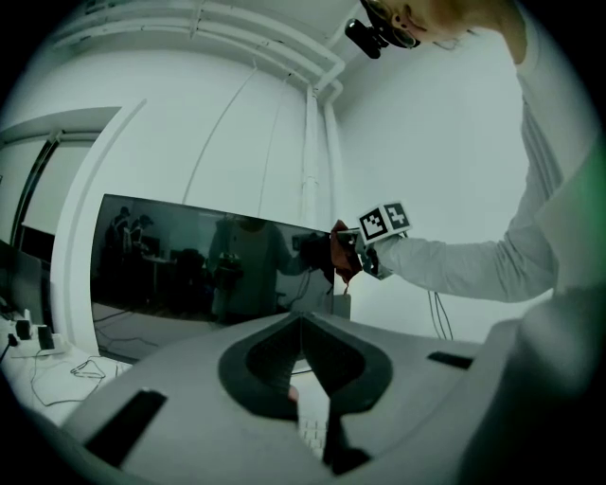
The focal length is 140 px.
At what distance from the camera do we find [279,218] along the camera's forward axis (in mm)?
654

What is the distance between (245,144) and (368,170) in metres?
0.771

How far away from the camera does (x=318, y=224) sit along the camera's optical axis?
2.536 ft

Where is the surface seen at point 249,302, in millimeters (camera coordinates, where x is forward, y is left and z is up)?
(286, 112, -129)

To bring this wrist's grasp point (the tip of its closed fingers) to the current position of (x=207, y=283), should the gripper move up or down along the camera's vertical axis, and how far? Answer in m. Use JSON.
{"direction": "down", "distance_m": 0.028}

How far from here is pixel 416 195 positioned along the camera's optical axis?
613 mm

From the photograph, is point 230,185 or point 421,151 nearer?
point 230,185

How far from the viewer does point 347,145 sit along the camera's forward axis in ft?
3.430

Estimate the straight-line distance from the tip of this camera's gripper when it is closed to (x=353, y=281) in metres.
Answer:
0.676

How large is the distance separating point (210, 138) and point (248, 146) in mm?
189

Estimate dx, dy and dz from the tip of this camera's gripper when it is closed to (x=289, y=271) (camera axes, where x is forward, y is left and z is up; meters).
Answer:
(0.228, 0.037, -0.015)

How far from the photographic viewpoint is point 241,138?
1.984 ft

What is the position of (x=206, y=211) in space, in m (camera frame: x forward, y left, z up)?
(0.262, 0.196, 0.065)

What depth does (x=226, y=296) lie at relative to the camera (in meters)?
0.266

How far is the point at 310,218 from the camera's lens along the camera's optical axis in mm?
609

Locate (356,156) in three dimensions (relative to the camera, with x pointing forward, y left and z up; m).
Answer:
(0.950, -0.418, 0.654)

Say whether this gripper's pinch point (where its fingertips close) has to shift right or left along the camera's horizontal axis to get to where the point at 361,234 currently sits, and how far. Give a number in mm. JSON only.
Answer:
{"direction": "right", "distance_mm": 131}

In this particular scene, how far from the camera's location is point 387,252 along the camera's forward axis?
26.5cm

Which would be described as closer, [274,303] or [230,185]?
[274,303]

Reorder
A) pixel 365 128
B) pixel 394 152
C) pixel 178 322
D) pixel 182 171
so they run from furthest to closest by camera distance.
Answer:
1. pixel 365 128
2. pixel 394 152
3. pixel 182 171
4. pixel 178 322

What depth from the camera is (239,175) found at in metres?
0.573

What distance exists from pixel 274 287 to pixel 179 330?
224mm

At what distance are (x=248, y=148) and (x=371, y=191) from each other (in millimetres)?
741

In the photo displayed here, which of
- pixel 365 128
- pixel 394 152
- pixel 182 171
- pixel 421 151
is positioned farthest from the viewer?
pixel 365 128

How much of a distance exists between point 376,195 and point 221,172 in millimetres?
831

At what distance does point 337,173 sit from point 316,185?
0.813 ft

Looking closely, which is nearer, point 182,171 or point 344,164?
point 182,171
